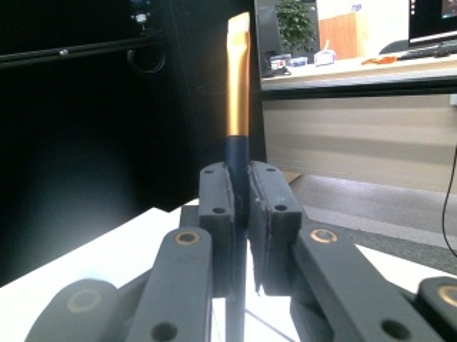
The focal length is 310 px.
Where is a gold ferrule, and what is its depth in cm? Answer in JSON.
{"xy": [237, 43], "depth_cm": 8.9}
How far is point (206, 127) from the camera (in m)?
1.277
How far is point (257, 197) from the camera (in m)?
0.082
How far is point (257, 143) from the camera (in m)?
1.219
